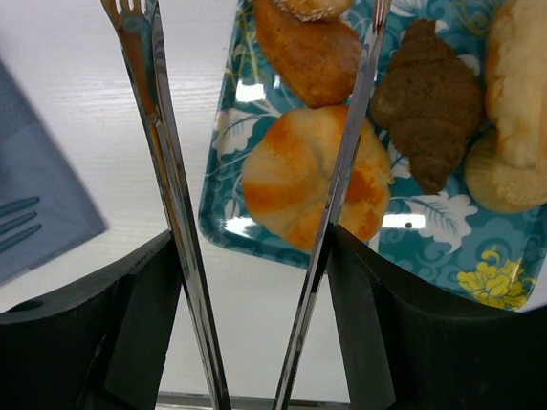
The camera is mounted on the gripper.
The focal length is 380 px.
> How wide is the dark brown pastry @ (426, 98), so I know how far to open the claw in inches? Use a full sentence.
The breadth of the dark brown pastry @ (426, 98) is about 2.5 inches.
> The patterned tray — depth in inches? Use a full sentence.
The range from the camera to the patterned tray is 11.6 inches.
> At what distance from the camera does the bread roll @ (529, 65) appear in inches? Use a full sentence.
As far as I can tell, the bread roll @ (529, 65) is 8.1 inches from the camera.
